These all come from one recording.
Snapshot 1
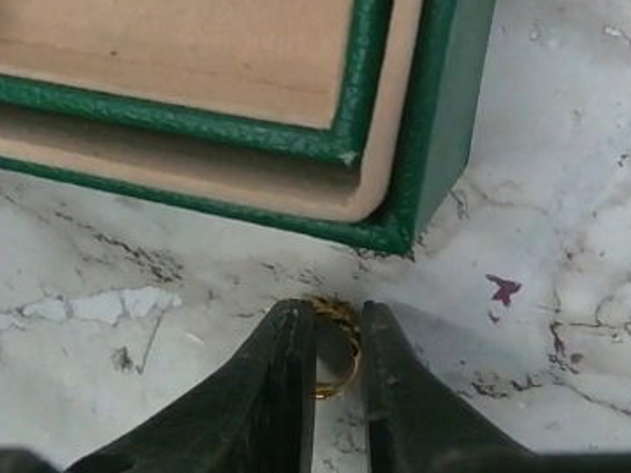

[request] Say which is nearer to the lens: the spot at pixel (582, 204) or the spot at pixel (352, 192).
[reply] The spot at pixel (352, 192)
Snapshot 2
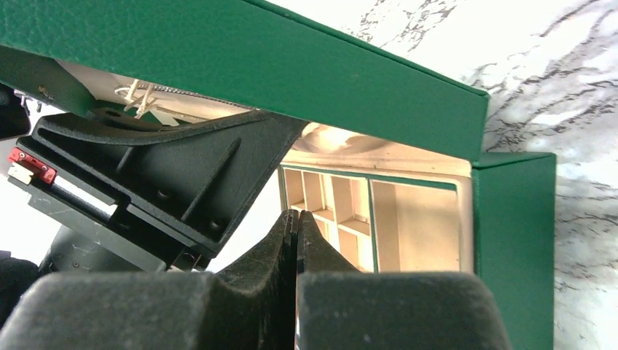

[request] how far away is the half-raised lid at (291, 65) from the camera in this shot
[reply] 0.088 metres
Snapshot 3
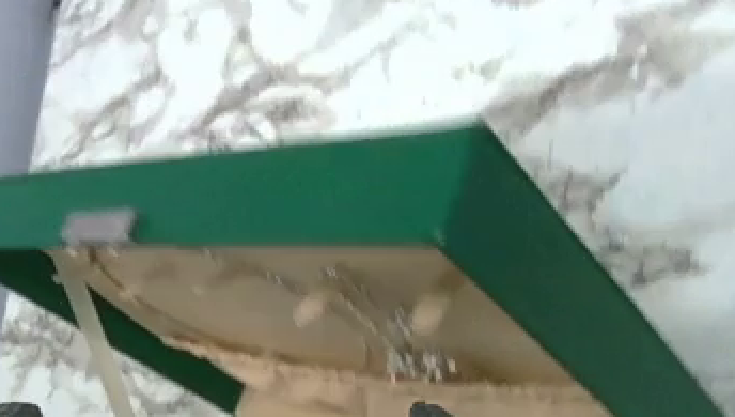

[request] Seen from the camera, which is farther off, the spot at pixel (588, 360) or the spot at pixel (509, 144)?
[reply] The spot at pixel (509, 144)
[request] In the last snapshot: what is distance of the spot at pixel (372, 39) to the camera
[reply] 0.535 metres
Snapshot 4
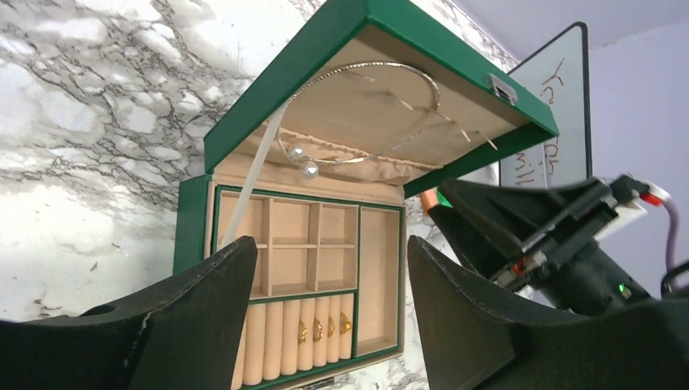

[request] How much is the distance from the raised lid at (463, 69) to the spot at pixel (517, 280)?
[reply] 0.162 metres
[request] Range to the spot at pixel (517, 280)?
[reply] 0.259 metres
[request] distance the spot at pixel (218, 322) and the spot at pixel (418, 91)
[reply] 0.178 metres
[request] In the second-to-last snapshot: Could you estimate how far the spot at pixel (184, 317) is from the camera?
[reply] 0.347 metres
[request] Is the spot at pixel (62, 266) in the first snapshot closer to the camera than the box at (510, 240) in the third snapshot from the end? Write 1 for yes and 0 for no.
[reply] 0
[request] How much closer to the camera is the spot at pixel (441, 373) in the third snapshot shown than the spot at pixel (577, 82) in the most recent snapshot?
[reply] 0.166 metres
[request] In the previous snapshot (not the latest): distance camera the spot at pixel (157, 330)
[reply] 0.388 metres
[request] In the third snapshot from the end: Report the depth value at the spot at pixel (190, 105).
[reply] 0.239 metres
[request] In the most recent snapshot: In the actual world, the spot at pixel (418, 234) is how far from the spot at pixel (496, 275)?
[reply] 0.238 metres
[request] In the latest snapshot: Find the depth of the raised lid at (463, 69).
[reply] 0.186 metres
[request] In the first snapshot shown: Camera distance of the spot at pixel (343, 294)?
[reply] 0.153 metres
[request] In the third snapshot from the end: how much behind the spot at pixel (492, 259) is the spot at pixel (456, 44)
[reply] 0.063 metres
